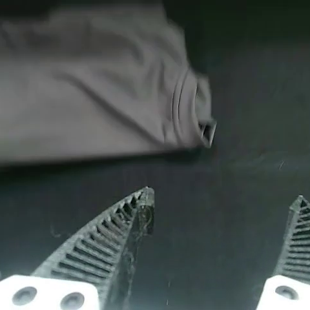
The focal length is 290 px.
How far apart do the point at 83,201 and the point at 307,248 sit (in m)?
0.260

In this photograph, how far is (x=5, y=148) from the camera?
0.325 metres

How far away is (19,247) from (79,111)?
0.159 metres

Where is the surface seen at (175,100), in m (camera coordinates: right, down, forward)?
(0.023, -0.062, 0.332)

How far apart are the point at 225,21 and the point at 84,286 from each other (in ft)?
1.173

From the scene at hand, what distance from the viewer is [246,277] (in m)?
0.309

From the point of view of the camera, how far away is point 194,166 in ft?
1.072

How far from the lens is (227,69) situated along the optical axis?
346 millimetres

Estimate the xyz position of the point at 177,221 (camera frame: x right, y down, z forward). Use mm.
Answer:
(24, 72, 317)

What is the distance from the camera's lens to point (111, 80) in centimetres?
34.2

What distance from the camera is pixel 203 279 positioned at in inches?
12.15

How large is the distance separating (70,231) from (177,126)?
16.3 centimetres

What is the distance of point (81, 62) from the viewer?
345mm

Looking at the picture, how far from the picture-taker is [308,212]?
10.9cm

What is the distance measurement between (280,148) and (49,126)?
261 millimetres

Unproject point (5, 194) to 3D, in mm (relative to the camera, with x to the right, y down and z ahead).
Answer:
(-162, 43, 322)

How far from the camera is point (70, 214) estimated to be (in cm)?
31.8

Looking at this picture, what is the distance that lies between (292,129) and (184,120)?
12.5 centimetres
